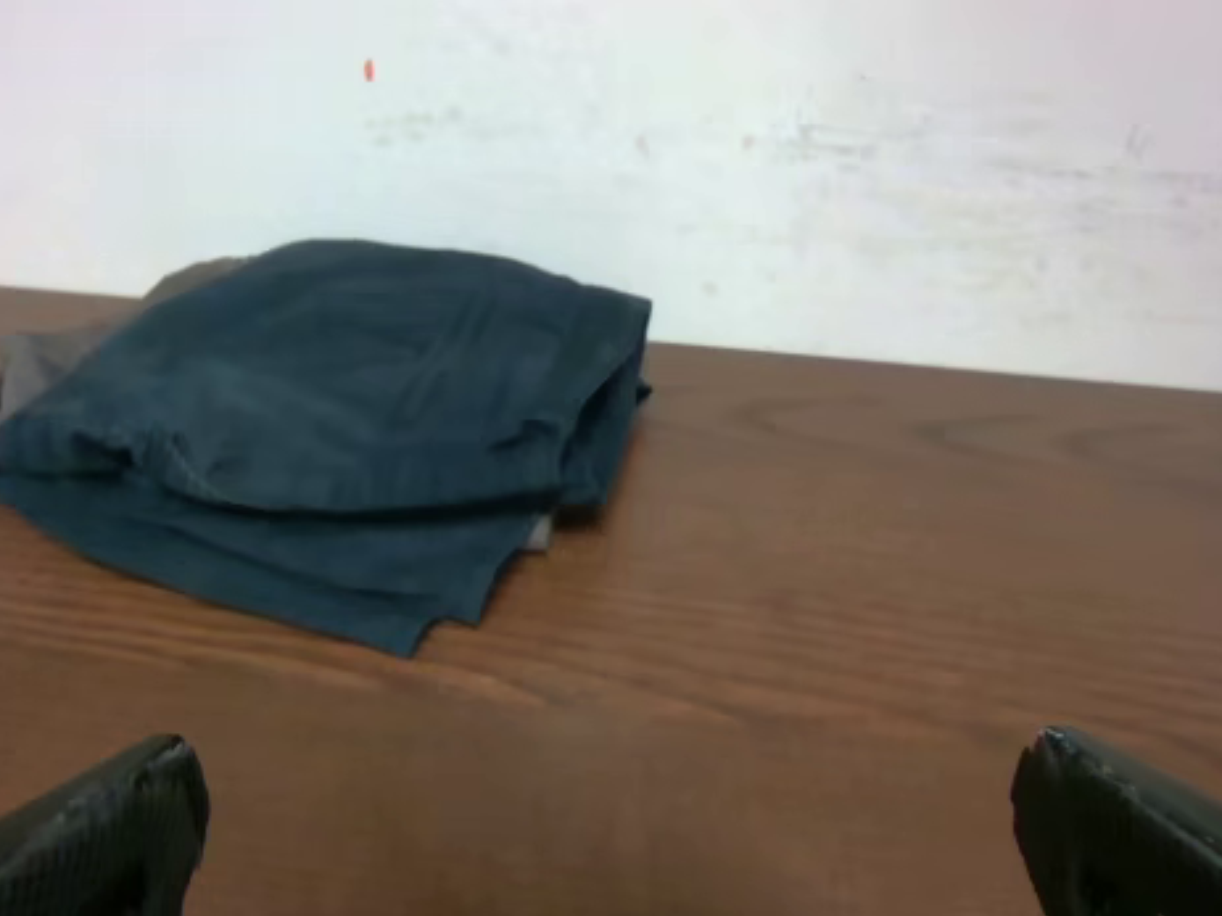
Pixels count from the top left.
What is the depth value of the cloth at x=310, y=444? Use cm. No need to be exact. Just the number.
36
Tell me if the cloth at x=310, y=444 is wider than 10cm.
Yes
